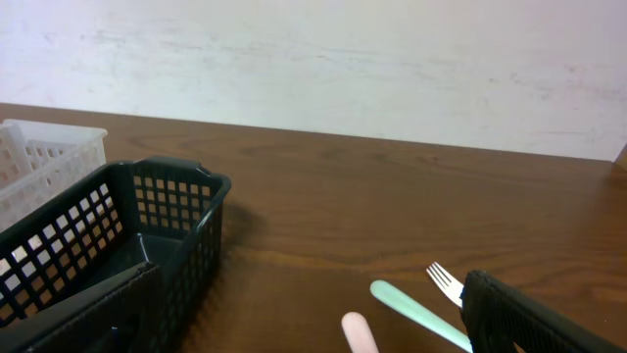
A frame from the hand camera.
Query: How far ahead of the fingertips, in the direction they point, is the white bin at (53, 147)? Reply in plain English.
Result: Moving straight along its axis, the tool tip reaches the level of the white bin at (53, 147) after 0.261 m.
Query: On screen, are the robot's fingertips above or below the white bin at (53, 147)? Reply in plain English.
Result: In the image, the robot's fingertips are below the white bin at (53, 147).
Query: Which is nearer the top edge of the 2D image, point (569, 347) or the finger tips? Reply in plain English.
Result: The finger tips are nearer the top of the 2D image than point (569, 347).
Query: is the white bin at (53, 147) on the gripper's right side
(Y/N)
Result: N.
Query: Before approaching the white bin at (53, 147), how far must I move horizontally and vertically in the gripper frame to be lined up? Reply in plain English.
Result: The in-plane displacement from the gripper axis to the white bin at (53, 147) amounts to 0.292 m left and 0.048 m down.
